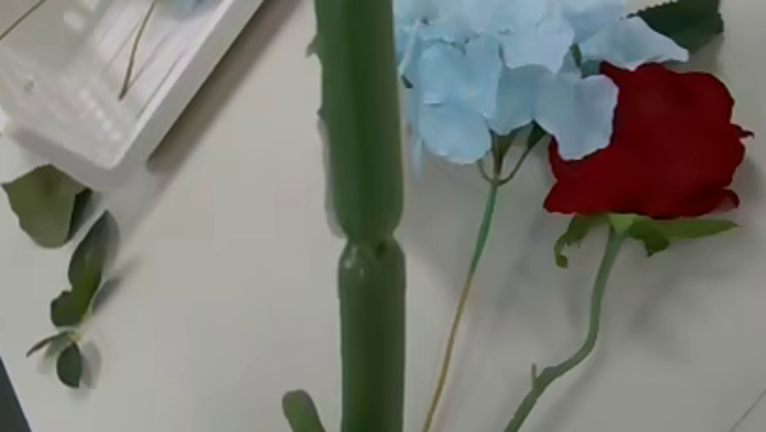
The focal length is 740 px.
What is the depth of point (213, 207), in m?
0.55
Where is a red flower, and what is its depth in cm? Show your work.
Pixel: (652, 141)
Edges: (645, 214), (652, 64)
Apparent size = sqrt((652 - 645)^2 + (214 - 64)^2) = 150 px
Real size ≈ 6.0 cm
Depth = focal length * real size / apparent size = 740 * 6.0 / 150 = 29.6 cm
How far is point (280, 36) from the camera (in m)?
0.57
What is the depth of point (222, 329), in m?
0.50
